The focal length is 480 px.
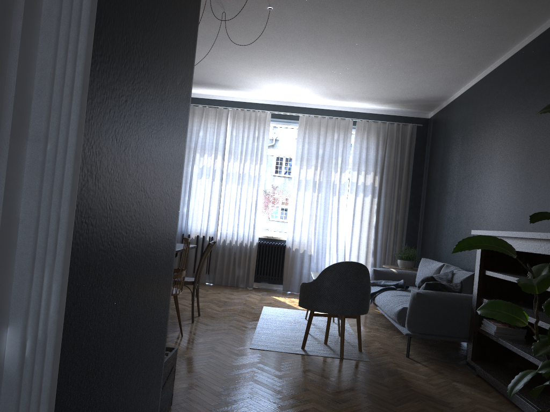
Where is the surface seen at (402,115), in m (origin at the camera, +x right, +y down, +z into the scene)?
(2.01, -1.56, 7.55)

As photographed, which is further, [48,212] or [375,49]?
[375,49]

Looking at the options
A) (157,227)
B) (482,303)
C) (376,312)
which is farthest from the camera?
(376,312)

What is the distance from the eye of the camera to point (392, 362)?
13.0 feet

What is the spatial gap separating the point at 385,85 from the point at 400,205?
6.42 ft

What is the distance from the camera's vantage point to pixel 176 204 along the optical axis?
6.50 feet

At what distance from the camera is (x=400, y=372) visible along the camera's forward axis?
3724mm

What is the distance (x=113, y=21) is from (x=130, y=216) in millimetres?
553

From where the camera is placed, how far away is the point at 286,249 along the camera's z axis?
7.43 meters

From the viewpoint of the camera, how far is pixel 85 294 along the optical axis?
45.9 inches

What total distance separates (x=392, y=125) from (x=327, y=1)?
3.62 meters

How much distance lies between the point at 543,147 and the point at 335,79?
2935 mm

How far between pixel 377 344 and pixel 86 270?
384 cm

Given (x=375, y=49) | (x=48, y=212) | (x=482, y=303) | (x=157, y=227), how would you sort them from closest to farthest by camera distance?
(x=48, y=212) < (x=157, y=227) < (x=482, y=303) < (x=375, y=49)

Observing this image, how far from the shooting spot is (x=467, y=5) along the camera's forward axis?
391 cm

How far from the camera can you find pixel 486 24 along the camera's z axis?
13.9 ft

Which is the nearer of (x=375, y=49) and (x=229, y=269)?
(x=375, y=49)

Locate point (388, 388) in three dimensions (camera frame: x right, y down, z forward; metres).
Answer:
(0.79, 1.21, 3.31)

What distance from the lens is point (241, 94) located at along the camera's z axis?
24.3 feet

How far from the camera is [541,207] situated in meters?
3.89

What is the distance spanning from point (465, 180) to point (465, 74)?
1.23 m

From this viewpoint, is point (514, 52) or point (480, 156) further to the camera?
point (480, 156)

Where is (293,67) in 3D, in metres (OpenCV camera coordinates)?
(0.23, -1.81, 5.89)
